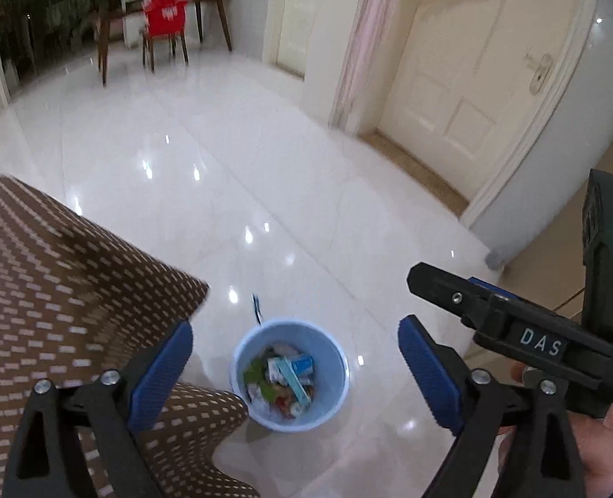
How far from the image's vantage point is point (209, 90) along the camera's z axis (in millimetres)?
1753

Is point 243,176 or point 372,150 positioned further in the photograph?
point 372,150

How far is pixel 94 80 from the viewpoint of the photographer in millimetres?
1816

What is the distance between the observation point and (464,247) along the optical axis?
1.28m

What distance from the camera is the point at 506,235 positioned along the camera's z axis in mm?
1244

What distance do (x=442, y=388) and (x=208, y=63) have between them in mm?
3005

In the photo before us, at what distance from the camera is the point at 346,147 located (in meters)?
1.55

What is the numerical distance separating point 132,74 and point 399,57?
2.46 meters

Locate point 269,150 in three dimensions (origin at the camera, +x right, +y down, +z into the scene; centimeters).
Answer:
(-19.8, -53.1, 139.6)

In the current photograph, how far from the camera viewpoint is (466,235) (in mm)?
1331

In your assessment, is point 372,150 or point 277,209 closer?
point 277,209

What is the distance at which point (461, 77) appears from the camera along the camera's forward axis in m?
1.13

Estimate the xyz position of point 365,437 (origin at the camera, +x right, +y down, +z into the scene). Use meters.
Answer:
(0.193, 0.597, 0.703)

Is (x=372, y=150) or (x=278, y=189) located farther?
(x=372, y=150)

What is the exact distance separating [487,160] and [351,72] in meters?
0.95

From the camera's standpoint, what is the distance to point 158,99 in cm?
160.8

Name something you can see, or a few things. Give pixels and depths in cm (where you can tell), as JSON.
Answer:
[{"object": "chair", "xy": [163, 24]}, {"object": "bench", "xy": [40, 285]}, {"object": "trash", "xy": [283, 377], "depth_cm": 65.4}, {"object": "floor", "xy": [273, 180], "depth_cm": 126.4}, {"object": "thin dark strip", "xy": [257, 306], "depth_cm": 89.9}, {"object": "cream door", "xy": [477, 82], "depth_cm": 108.0}]

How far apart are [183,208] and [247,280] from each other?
0.44m
